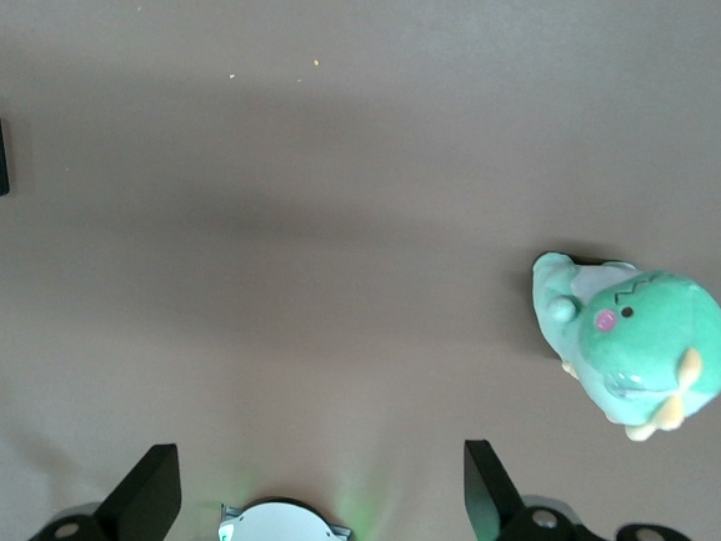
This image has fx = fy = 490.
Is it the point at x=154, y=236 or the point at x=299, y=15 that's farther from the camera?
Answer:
In terms of distance to the camera, between the point at x=154, y=236 and the point at x=299, y=15 the larger belongs to the point at x=154, y=236.
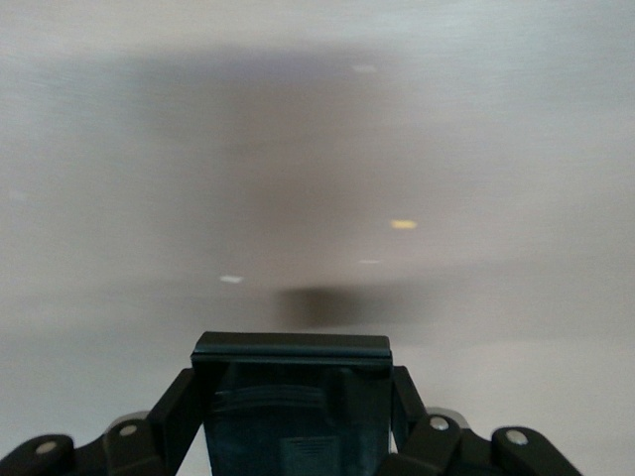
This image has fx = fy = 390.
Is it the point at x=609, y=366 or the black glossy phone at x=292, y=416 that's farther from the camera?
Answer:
In terms of distance to the camera, between the point at x=609, y=366 and the black glossy phone at x=292, y=416 the larger belongs to the point at x=609, y=366.
